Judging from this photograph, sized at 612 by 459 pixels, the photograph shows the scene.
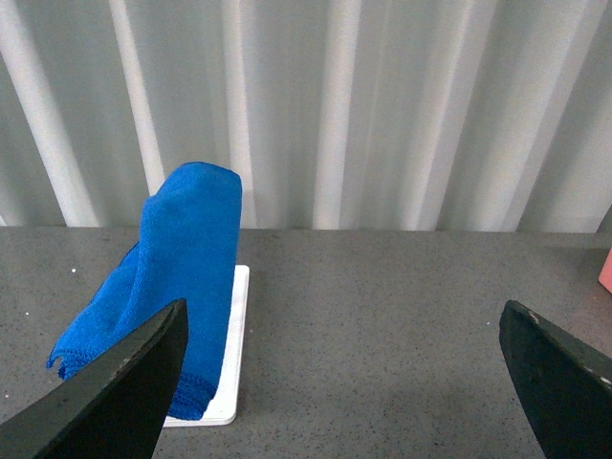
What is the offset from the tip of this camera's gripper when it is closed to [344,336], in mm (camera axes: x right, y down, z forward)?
(40, 103, 371)

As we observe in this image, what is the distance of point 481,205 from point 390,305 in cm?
30.8

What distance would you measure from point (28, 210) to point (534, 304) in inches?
33.46

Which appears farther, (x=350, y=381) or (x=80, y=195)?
(x=80, y=195)

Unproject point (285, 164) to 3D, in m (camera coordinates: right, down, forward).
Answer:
(-0.034, -0.119, 0.645)

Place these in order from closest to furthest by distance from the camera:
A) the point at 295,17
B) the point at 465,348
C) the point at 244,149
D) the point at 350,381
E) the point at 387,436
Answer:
the point at 387,436 < the point at 350,381 < the point at 465,348 < the point at 295,17 < the point at 244,149

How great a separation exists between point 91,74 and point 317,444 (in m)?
0.582

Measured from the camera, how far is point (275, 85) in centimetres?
56.3

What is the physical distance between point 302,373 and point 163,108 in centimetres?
42.4

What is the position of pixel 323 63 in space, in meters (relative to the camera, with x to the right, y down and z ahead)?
(0.026, -0.248, 0.549)

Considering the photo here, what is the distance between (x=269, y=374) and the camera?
1.374 ft

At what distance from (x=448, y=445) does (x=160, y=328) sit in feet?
1.207

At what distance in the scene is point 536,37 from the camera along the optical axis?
0.540 m

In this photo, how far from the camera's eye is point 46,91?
0.539m

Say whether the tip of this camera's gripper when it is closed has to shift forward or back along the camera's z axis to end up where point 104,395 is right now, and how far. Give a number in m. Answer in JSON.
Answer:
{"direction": "back", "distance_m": 0.036}

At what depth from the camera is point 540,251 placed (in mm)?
667

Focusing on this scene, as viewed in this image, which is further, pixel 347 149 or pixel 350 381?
pixel 347 149

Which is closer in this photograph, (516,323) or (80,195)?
(516,323)

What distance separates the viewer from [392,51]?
0.555 m

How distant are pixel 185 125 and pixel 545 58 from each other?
0.545m

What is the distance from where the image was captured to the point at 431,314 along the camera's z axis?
0.516m

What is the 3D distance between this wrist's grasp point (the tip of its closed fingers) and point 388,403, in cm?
34.1

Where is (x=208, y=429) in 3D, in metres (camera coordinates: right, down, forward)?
(-0.092, 0.185, 0.361)

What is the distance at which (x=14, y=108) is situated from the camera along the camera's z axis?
579 millimetres

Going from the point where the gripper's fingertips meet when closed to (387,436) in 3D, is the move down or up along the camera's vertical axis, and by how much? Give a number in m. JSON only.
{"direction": "down", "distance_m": 0.172}

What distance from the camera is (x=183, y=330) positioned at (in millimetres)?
98

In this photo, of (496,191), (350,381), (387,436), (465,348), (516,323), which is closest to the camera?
(516,323)
